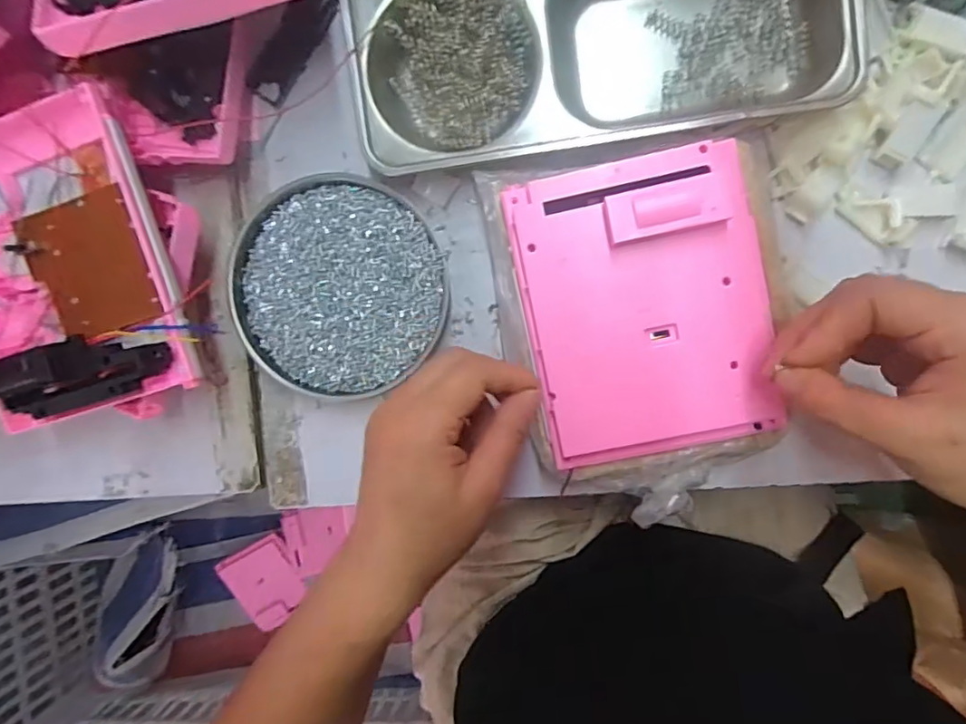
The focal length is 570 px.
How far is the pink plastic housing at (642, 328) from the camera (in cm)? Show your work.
Edge pixels: (625, 159), (675, 452)
Physical size ≈ 15.8 cm
Size in the image = √((675 - 625)² + (452 - 159)²) = 297 px
Distance = focal length · physical size / size in the image = 570 · 15.8 / 297 = 30.3 cm
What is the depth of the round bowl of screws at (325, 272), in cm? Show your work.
Edge pixels: (338, 173), (338, 399)
Physical size ≈ 14.1 cm
Size in the image = 399 - 173 = 226 px
Distance = focal length · physical size / size in the image = 570 · 14.1 / 226 = 35.6 cm
